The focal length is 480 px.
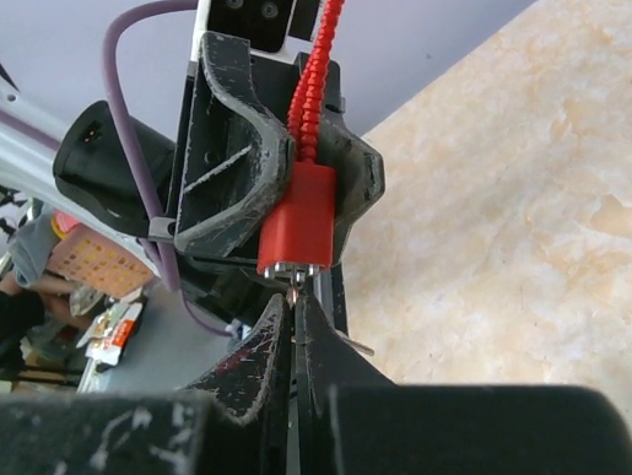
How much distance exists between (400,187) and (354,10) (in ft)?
0.830

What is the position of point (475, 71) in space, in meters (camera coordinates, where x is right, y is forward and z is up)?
(0.186, 0.560, 0.193)

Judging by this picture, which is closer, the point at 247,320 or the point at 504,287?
the point at 504,287

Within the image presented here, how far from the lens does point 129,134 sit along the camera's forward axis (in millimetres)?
258

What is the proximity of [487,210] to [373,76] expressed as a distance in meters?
0.331

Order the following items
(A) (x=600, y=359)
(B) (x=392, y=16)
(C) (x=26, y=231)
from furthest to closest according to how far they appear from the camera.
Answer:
1. (C) (x=26, y=231)
2. (B) (x=392, y=16)
3. (A) (x=600, y=359)

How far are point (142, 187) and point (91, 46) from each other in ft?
1.587

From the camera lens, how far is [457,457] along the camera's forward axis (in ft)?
0.104

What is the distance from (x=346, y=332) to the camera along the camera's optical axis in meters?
0.472

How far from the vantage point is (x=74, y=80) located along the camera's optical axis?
66.9cm

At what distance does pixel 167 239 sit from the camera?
0.199m

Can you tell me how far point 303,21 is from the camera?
25.9 centimetres

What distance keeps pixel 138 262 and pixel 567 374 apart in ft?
2.435

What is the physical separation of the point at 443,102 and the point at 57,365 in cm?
373.3

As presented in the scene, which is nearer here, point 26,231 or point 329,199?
point 329,199

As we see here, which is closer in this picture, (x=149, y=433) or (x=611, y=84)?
(x=149, y=433)

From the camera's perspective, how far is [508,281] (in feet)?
1.224

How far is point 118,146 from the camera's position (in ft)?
0.915

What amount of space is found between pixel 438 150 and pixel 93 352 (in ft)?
2.190

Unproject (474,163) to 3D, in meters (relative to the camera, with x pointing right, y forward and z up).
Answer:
(0.156, 0.476, 0.073)

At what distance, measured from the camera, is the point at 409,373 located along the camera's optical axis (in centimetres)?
39.2

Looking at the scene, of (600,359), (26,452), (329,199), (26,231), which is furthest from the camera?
(26,231)

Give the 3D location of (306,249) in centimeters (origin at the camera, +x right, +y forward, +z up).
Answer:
(-0.3, 13.8, -0.4)
